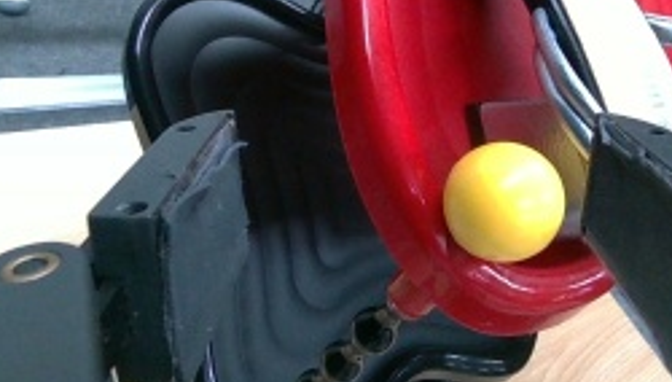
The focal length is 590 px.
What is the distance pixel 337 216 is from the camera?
406mm

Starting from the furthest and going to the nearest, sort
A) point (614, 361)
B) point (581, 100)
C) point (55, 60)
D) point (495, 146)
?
point (55, 60)
point (614, 361)
point (495, 146)
point (581, 100)

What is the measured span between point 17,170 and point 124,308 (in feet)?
1.510

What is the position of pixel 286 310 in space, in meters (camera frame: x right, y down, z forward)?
(-0.030, 0.074, 0.369)

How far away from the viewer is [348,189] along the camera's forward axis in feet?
1.363

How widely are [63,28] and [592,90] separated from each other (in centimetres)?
154.0

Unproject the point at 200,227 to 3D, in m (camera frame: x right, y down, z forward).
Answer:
(-0.019, 0.005, 0.086)

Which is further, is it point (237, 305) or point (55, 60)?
point (55, 60)

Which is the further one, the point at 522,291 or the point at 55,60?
the point at 55,60

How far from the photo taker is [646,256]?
8.7 centimetres

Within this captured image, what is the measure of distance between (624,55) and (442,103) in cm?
5.6

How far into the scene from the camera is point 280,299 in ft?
1.210

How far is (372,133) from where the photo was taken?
0.529 ft

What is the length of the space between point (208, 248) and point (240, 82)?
29.0 centimetres

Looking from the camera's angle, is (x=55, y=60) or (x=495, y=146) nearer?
(x=495, y=146)

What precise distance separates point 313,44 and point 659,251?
334 millimetres

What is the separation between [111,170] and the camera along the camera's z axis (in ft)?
1.678

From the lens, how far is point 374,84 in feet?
0.529

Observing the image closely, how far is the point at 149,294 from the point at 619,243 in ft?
0.241

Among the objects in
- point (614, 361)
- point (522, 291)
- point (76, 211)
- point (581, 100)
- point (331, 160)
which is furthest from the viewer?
point (614, 361)

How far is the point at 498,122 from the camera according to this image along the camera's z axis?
0.180m

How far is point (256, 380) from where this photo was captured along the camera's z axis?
0.345 metres

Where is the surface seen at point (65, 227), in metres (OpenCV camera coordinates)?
(-0.207, 0.027, 0.466)
